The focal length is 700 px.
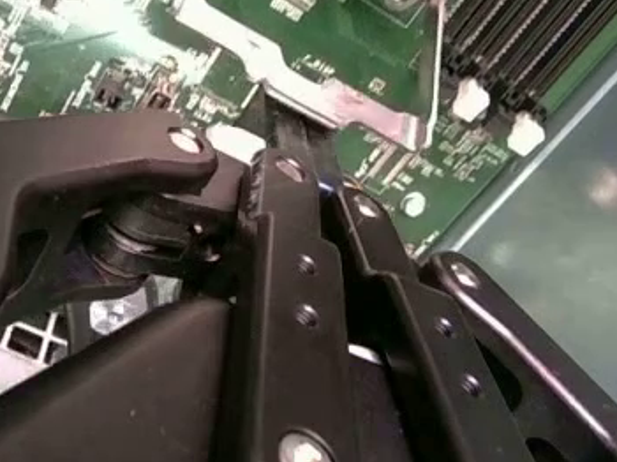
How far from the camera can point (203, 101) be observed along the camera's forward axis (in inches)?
7.92

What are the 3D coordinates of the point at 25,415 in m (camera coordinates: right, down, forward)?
(-0.025, 0.016, 0.061)

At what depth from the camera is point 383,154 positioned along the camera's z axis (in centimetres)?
21.8

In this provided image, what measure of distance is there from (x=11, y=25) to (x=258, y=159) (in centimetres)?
10.3

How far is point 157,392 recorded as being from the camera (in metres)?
0.071

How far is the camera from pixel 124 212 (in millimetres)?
106

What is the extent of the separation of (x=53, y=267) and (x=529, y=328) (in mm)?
76

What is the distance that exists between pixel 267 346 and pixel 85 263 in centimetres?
4.3

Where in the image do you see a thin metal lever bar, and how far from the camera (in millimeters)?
[293,83], 165 millimeters

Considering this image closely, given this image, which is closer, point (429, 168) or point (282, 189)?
point (282, 189)

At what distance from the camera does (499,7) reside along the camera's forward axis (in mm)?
194

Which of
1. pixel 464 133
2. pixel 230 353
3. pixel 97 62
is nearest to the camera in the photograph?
pixel 230 353

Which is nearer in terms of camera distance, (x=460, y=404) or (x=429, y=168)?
(x=460, y=404)

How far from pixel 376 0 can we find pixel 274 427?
15.0 cm

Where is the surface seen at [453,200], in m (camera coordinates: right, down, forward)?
(0.046, -0.010, 0.231)

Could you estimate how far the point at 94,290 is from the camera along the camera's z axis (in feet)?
0.346

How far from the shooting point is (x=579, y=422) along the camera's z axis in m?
0.105

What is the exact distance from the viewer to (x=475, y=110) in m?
0.191
